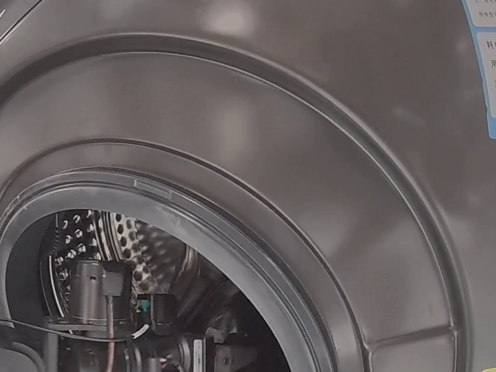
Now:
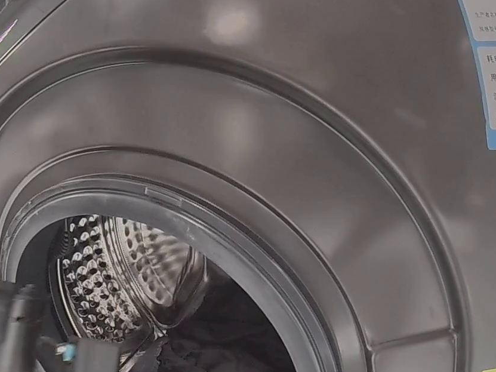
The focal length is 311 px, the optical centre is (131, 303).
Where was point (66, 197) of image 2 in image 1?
[55, 192]
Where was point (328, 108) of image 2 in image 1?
[326, 98]
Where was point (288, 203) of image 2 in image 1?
[284, 197]
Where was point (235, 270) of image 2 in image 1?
[229, 266]
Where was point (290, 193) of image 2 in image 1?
[286, 187]
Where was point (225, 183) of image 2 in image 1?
[219, 176]
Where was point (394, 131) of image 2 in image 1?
[394, 122]
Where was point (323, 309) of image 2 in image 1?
[319, 306]
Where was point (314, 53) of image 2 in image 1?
[311, 42]
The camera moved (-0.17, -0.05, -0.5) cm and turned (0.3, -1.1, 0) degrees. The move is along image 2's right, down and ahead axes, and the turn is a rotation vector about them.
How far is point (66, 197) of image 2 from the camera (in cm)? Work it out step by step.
Match in image 1: (55, 192)
Lens distortion: small
Without the rotation = (55, 192) rotated by (-0.3, 1.1, 0) degrees = (61, 194)
Disparity in x = 61 − 66 = -5 px, too small to triangulate
Estimated depth ≈ 19.6 cm
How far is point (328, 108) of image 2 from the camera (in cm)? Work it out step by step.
Match in image 1: (326, 98)
Lens distortion: too large to triangulate
Estimated depth ≈ 9.1 cm
